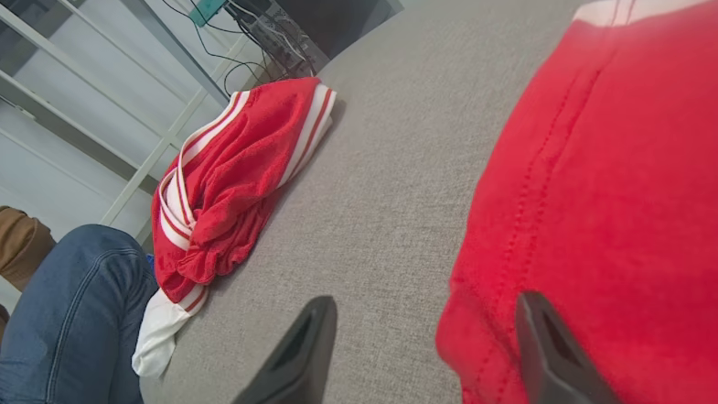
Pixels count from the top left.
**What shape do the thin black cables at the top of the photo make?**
Curved, loose loops

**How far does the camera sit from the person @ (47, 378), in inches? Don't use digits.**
Twenty-seven inches

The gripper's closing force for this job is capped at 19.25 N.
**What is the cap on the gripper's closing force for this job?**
The closing force is capped at 19.25 N.

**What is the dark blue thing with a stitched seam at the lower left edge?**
A person's leg in jeans

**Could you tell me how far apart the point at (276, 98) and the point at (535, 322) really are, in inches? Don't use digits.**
Thirteen inches

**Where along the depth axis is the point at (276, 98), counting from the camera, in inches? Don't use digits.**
Fifteen inches

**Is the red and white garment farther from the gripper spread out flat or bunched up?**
It is bunched up.

